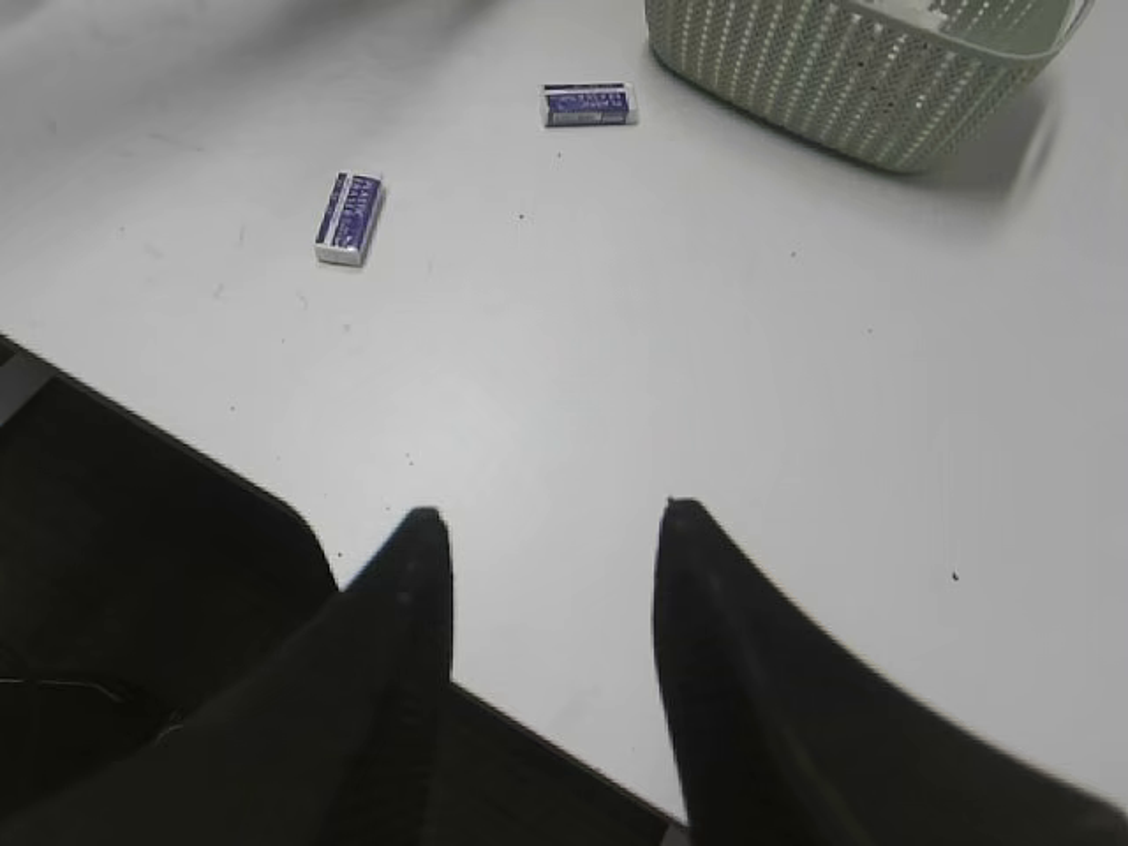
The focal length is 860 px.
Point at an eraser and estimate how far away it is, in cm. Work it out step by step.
Position in the image: (358, 194)
Opposite edges: (324, 212), (373, 227)
Apparent size = √((373 − 324)² + (227 − 212)²) = 51 px
True size ≈ 2.2 cm
Depth = focal length × true size ÷ apparent size = 860 × 2.2 ÷ 51 = 37.1 cm
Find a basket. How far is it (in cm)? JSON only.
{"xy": [883, 89], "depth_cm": 39.8}
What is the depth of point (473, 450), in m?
0.347
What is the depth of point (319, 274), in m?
0.380
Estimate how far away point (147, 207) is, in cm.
38.8
